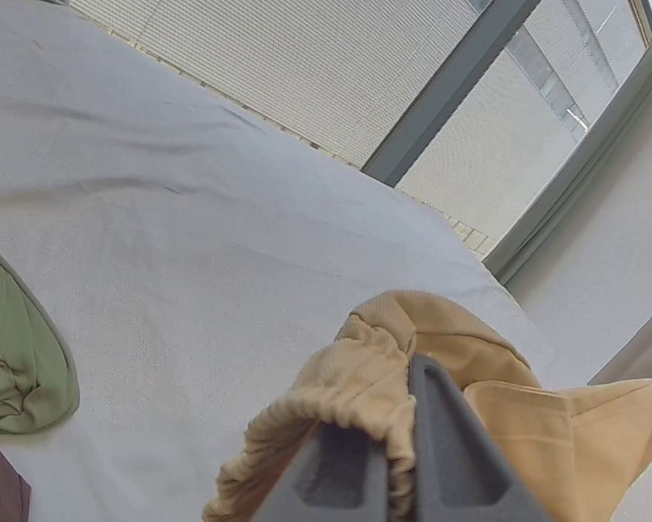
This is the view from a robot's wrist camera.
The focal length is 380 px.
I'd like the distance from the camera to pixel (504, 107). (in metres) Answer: 1.49 meters.
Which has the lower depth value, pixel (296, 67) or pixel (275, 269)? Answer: That's pixel (275, 269).
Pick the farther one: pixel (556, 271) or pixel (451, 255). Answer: Pixel (556, 271) is further away.
